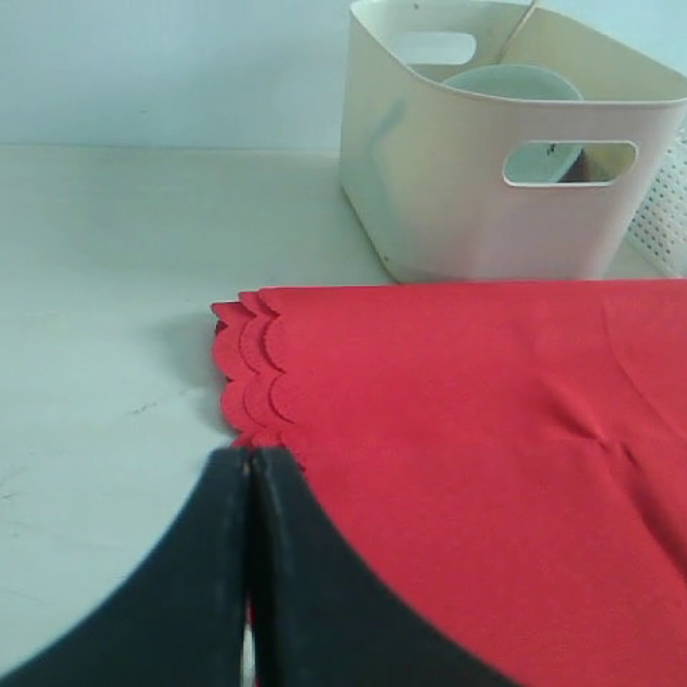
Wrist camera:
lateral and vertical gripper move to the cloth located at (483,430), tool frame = right 0.12m, then down 0.12m
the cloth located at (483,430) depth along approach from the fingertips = 0.22m
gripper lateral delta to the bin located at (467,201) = right 0.13m
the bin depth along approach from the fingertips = 0.32m
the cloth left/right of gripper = right
